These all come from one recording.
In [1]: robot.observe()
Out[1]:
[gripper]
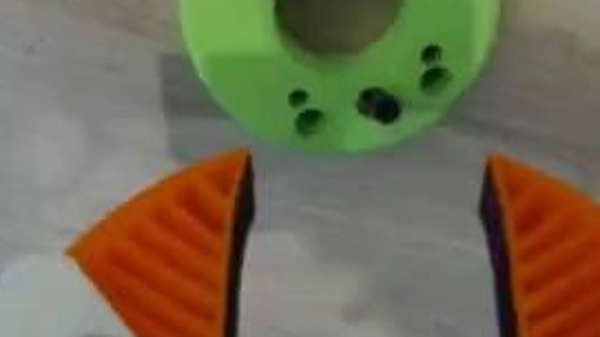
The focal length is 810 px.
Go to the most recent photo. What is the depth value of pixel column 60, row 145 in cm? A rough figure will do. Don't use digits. Twenty-six centimetres
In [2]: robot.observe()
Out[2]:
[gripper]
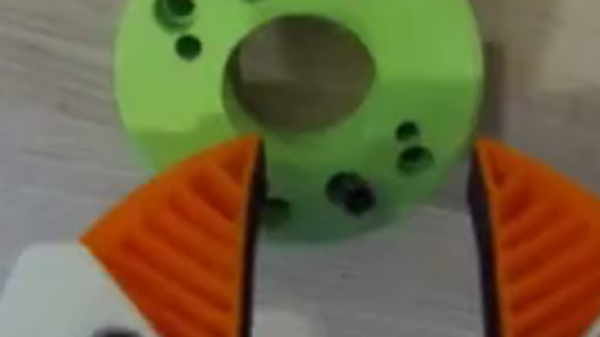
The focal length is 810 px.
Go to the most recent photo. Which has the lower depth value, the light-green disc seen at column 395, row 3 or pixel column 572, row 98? The light-green disc seen at column 395, row 3
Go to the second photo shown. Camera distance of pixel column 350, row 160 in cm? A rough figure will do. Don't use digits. Twenty-one centimetres
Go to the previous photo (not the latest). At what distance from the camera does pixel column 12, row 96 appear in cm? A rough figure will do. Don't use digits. Twenty-six centimetres
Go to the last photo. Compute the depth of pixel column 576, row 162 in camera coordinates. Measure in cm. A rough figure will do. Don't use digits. Twenty-three centimetres
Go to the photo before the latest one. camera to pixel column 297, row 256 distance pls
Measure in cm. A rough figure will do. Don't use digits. Twenty-nine centimetres
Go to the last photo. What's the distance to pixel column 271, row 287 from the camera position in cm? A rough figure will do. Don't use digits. Twenty-five centimetres
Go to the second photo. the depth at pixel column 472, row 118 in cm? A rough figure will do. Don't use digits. Twenty centimetres
